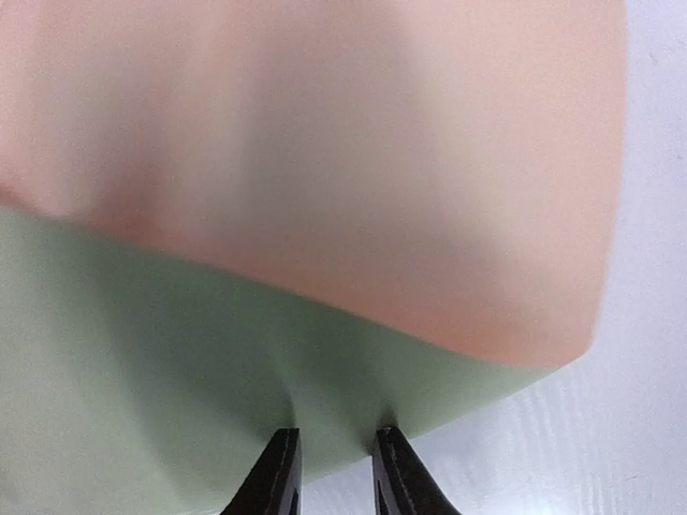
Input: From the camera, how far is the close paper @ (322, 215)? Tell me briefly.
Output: I'd say 9.6 cm.
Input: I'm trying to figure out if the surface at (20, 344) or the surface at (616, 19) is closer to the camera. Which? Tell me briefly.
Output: the surface at (616, 19)
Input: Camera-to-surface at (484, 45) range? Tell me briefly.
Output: Somewhere near 8.4 cm.
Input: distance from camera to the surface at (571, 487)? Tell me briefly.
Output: About 8.9 cm.
